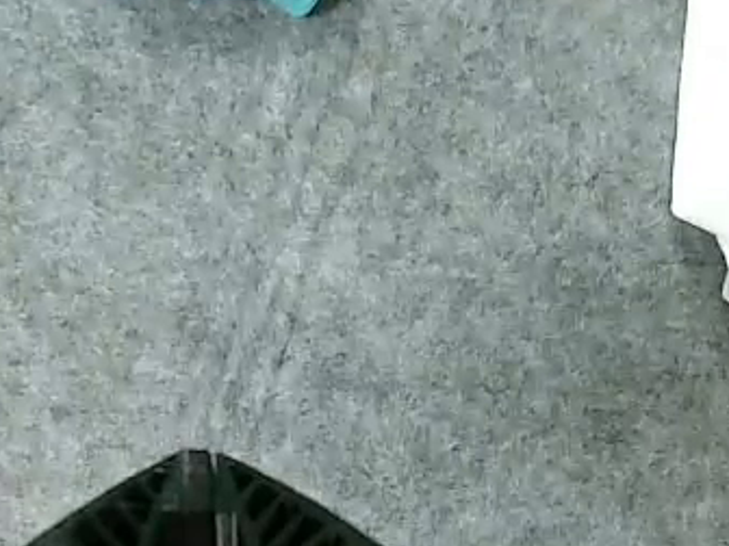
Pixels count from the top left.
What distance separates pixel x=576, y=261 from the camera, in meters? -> 0.207
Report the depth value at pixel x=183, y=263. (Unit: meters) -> 0.208
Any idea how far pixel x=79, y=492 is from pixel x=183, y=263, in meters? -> 0.056
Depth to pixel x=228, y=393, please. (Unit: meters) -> 0.208
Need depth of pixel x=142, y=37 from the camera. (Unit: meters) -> 0.207
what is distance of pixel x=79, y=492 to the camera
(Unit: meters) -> 0.209
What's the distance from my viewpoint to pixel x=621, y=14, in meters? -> 0.206
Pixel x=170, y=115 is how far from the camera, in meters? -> 0.208
